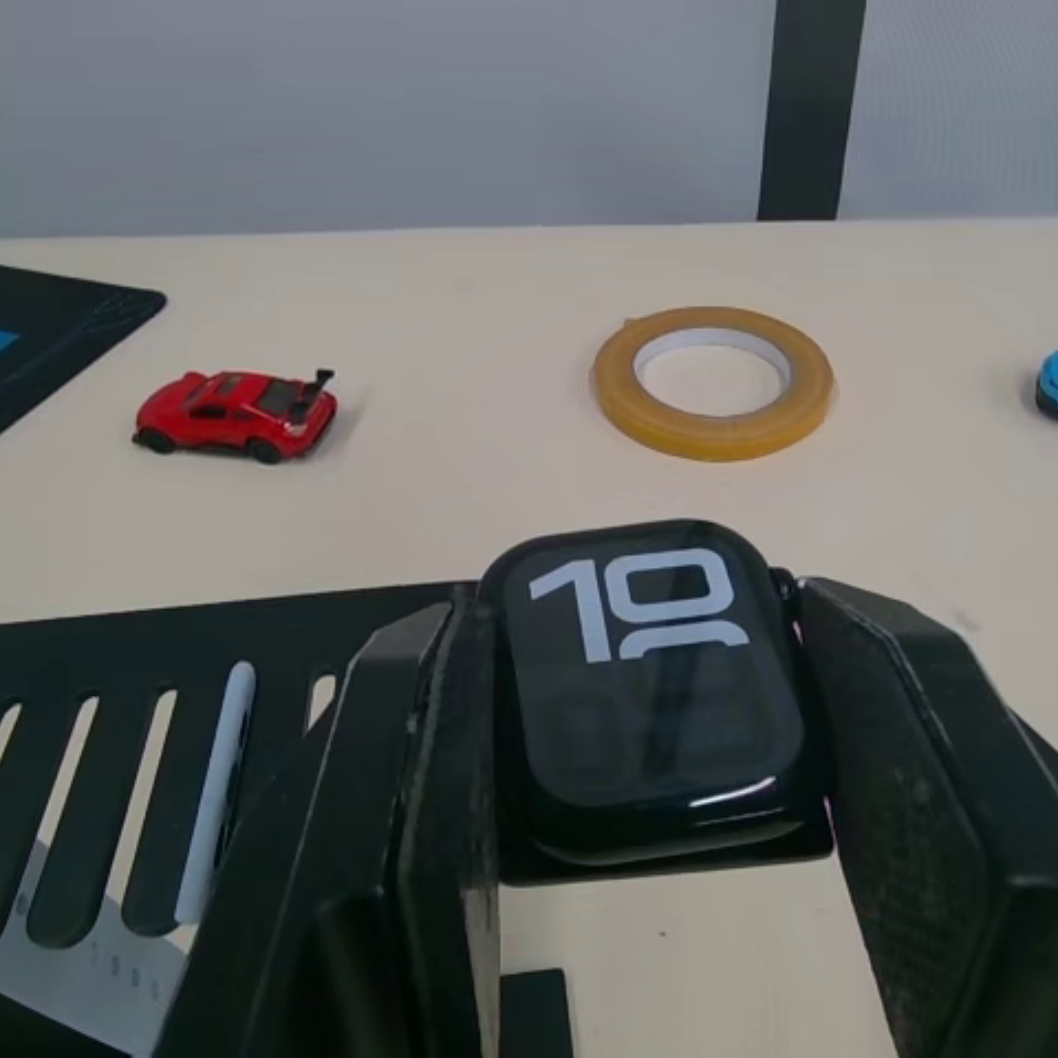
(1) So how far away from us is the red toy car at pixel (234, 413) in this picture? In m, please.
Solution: 0.418
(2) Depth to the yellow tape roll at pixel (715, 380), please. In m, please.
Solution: 0.442
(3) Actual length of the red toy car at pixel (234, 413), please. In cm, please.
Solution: 9.9
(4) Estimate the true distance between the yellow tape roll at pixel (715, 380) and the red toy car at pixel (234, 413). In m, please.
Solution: 0.237
